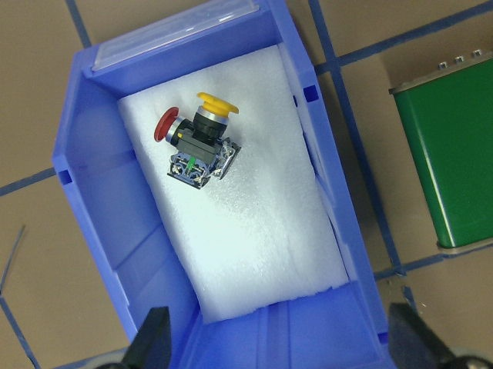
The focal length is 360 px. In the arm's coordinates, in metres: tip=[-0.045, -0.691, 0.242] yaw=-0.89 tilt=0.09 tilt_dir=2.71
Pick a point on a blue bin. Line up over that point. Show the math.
Blue bin: pixel (334, 328)
Going straight down, the gripper lands at: (278, 209)
Error right in the picture: about 0.051 m
Error up in the picture: about -0.098 m
Picture right, in the arm's axes = (cos(yaw), sin(yaw)) = (cos(-0.89), sin(-0.89)) = (0.629, -0.777)
Picture up, in the arm's axes = (-sin(yaw), cos(yaw)) = (0.777, 0.629)
Move = error right * picture right + error up * picture up = 0.051 * (0.629, -0.777) + (-0.098) * (0.777, 0.629) = (-0.044, -0.101) m
Goal = tip + move = (-0.045, -0.691) + (-0.044, -0.101) = (-0.089, -0.792) m
Length of the move = sqrt((-0.044)^2 + (-0.101)^2) = 0.110 m
Lined up already (within 0.02 m)? 0.110 >= 0.02, so no
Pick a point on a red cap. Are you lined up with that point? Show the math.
Red cap: pixel (165, 123)
Going straight down, the gripper lands at: (278, 209)
Error right in the picture: about -0.103 m
Error up in the picture: about 0.090 m
Picture right, in the arm's axes = (cos(yaw), sin(yaw)) = (cos(-0.89), sin(-0.89)) = (0.629, -0.777)
Picture up, in the arm's axes = (-sin(yaw), cos(yaw)) = (0.777, 0.629)
Move = error right * picture right + error up * picture up = -0.103 * (0.629, -0.777) + 0.090 * (0.777, 0.629) = (0.005, 0.137) m
Goal = tip + move = (-0.045, -0.691) + (0.005, 0.137) = (-0.040, -0.554) m
Length of the move = sqrt(0.005^2 + 0.137^2) = 0.137 m
Lined up (within 0.02 m)? 0.137 >= 0.02, so no
